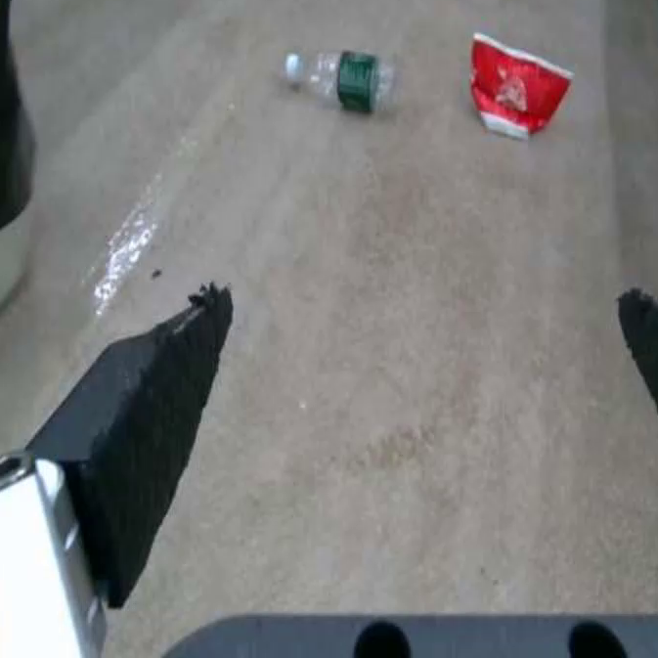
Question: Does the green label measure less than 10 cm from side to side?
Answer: Yep.

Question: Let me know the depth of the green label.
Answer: Approx. 71.8 cm.

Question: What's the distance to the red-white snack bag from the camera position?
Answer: Approx. 74.8 cm.

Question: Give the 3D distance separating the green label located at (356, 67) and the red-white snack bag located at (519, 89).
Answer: Approx. 25.5 cm.

